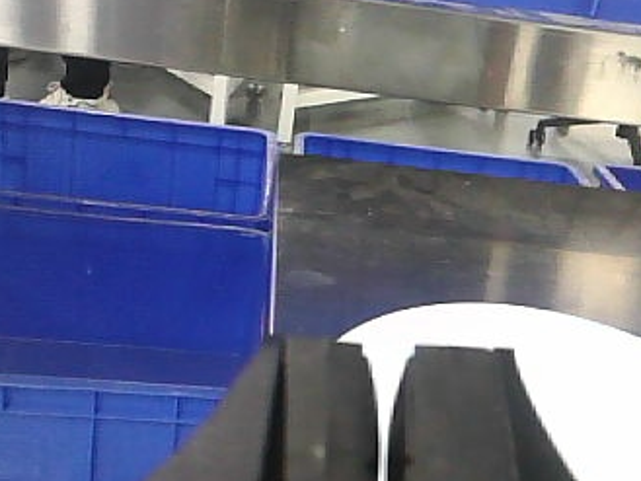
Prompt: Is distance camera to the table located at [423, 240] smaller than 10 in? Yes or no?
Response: no

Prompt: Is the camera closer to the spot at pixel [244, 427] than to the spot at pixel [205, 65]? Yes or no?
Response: yes

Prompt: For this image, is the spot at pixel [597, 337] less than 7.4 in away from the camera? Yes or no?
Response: no

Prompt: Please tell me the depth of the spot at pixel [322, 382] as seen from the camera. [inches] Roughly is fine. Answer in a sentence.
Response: Its depth is about 4 in.

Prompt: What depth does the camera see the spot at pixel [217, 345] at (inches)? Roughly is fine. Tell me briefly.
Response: 45 in.

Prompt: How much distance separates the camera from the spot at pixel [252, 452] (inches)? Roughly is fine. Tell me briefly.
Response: Depth: 4 in.

